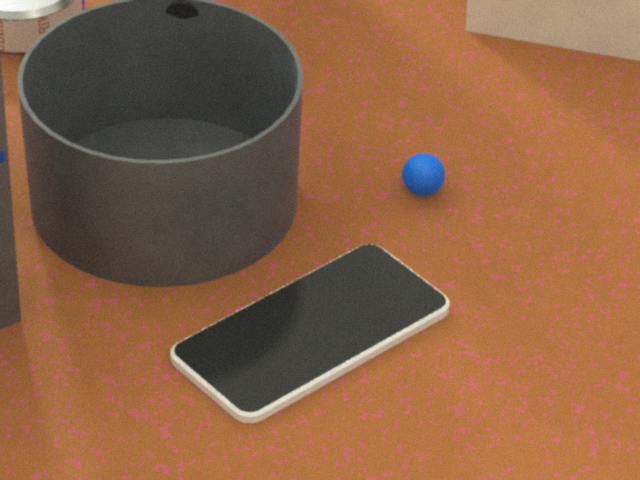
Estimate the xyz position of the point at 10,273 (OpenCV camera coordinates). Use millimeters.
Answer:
(-177, 19, 1431)

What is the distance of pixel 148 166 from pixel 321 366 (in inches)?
5.93

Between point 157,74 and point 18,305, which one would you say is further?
point 157,74

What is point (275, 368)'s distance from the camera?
4.654ft

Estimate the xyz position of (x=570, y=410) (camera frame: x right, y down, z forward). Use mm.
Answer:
(141, 96, 1408)

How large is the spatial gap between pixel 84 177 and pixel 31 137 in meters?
0.05

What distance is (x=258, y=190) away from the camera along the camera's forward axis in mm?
1467

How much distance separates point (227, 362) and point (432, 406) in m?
0.12

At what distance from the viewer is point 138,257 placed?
146.9 centimetres

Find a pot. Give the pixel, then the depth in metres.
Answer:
(161, 110), 1.602 metres

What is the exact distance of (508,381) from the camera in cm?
142.6

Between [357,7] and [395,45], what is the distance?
51 mm

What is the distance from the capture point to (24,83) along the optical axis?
1.49 m

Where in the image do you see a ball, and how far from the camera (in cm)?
[423, 174], 153.7 cm

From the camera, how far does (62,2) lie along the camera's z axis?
1.65 metres

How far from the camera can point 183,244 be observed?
146.4 centimetres

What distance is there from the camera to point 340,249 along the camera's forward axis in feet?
4.97

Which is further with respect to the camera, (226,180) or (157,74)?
(157,74)
